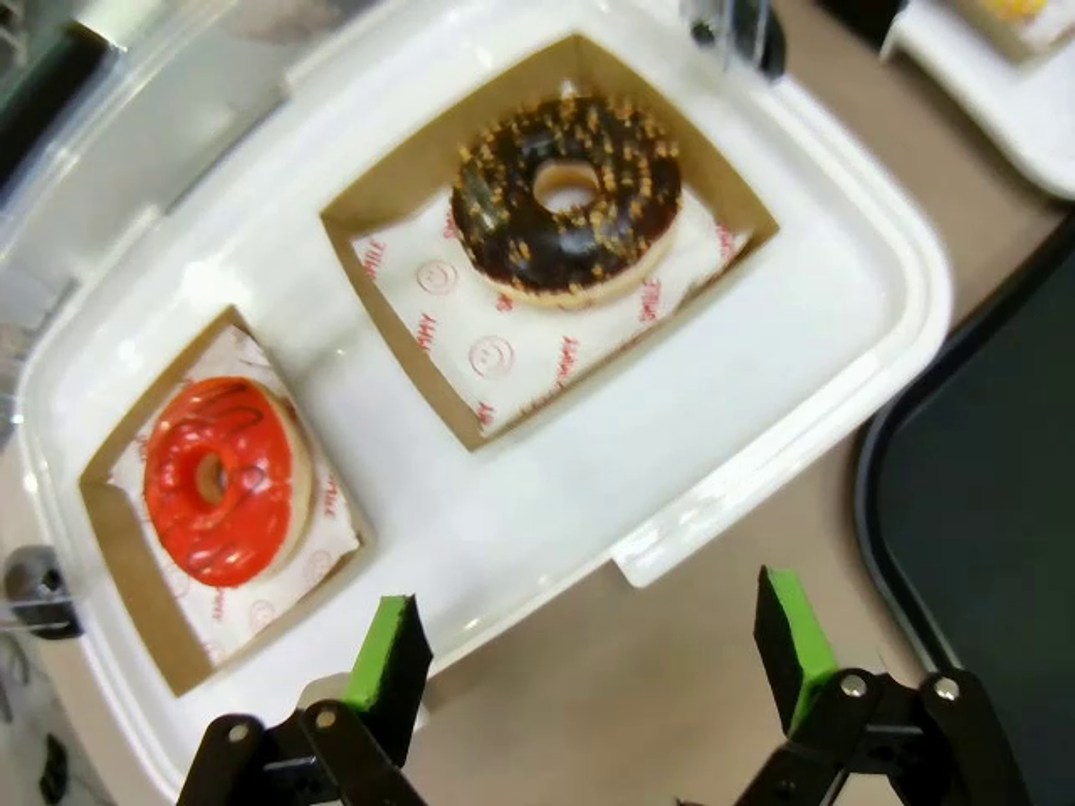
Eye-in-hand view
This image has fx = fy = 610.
**Question:** Would cropping away the right half of the photo leave the part of the black tray at (964, 486) in it?
**Answer:** no

**Question:** To tow the red-glazed donut at (229, 474) closer to the centre of the photo, which side of it should the rope be tied to, right or left?
**Answer:** right

